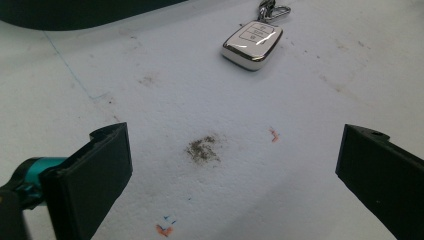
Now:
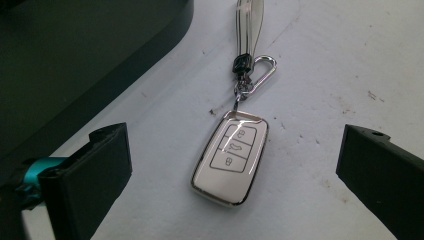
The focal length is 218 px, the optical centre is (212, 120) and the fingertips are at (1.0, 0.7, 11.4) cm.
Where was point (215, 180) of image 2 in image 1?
[242, 43]
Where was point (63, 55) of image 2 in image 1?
out of view
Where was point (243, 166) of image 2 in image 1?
[263, 41]
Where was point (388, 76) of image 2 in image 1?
[374, 37]
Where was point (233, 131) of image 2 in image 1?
[257, 26]
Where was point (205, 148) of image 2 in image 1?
[236, 31]
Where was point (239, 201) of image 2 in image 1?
[258, 57]
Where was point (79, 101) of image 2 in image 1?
out of view
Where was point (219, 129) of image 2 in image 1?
[247, 25]
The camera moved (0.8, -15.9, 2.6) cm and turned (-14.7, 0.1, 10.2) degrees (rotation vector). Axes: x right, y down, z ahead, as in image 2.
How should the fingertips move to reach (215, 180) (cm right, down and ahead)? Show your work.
In image 1: (242, 43)
Lens distortion: small
Without the rotation = (242, 43) rotated by (14.7, -0.1, -10.2) degrees = (224, -33)
Disparity in y = -33 - 180 = -213 px
Pixels from centre = -33 - 120 = -153 px
Depth = (focal length * move down - pixels from centre * move ahead) / disparity = (218 * (-15.9) - (-153) * 2.6) / (-213) = (-3466.2 - (-397.8)) / (-213) = -3068.4 / (-213) = 14.4 cm
Right of the camera = (x - centre x) * depth / focal length = (215 - 212) * 14.4 / 218 = 0.2 cm
Down from the camera = (y - centre y) * depth / focal length = (180 - 120) * 14.4 / 218 = 4.0 cm
From the fingertips = (right, down, depth) - fingertips = (0.2, 4.0, 14.4) - (1.0, 0.7, 11.4) = (-0.8, 3.3, 3.0) cm
Between the fingers? no
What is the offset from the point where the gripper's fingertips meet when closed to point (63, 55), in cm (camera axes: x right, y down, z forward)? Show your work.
In image 1: out of view, so can't triangulate
Depth by eye: about 18.1 cm
Right of the camera = (x - centre x) * depth / focal length = (63 - 212) * 18.1 / 218 = -12.4 cm
Down from the camera = (y - centre y) * depth / focal length = (55 - 120) * 18.1 / 218 = -5.4 cm
From the fingertips = (right, down, depth) - fingertips = (-12.4, -5.4, 18.1) - (1.0, 0.7, 11.4) = (-13.4, -6.1, 6.7) cm
Between the fingers? no
